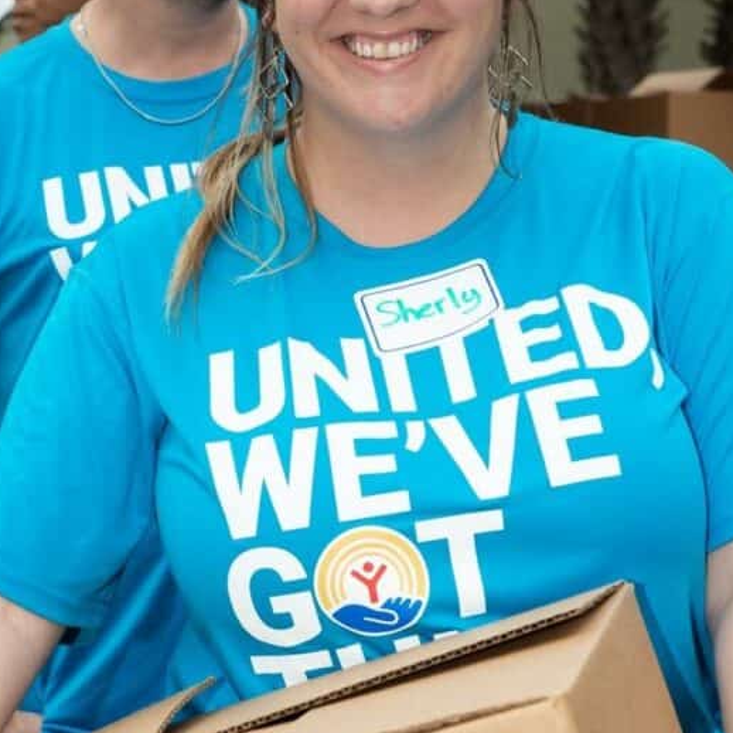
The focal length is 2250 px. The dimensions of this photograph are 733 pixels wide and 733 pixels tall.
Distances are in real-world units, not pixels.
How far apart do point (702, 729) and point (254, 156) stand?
1.89ft

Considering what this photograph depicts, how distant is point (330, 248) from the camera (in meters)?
1.74

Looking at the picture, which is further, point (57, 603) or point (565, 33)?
point (565, 33)

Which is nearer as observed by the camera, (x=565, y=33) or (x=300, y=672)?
(x=300, y=672)

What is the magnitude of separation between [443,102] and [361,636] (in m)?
0.41

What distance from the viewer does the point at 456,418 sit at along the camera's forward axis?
5.37 feet

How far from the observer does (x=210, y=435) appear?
1.68m

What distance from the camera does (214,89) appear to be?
284 centimetres

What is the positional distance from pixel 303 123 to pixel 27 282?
0.93m

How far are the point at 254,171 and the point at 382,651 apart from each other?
41cm

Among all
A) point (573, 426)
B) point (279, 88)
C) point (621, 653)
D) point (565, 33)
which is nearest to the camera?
point (621, 653)

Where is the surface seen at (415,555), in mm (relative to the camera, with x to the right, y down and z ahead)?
(35, 135, 1630)

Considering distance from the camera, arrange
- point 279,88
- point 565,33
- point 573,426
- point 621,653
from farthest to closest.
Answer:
point 565,33 → point 279,88 → point 573,426 → point 621,653

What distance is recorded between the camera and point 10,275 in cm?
271

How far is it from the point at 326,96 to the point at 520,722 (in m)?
0.66

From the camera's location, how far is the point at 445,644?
1.46 meters

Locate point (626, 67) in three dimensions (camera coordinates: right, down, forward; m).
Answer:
(1.90, -2.19, 16.45)

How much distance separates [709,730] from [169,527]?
431 millimetres

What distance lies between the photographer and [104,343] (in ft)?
5.66

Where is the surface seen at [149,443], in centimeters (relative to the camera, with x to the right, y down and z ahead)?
(-17, 6, 172)

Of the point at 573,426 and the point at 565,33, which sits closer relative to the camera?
the point at 573,426

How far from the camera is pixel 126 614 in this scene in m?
1.87

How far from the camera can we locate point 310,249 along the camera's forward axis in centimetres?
174
